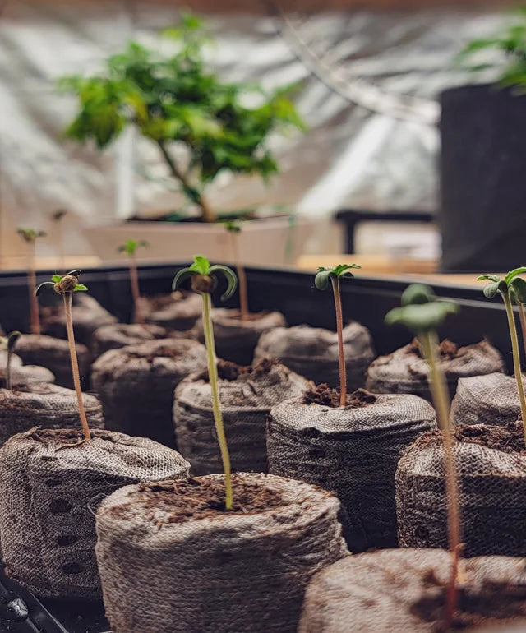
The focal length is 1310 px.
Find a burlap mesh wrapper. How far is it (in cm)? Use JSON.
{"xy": [214, 562], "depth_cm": 22.0}
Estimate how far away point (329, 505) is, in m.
0.231
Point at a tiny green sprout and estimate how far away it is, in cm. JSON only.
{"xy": [425, 330], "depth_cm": 19.5}
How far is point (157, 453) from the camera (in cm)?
27.0
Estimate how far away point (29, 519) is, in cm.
26.9
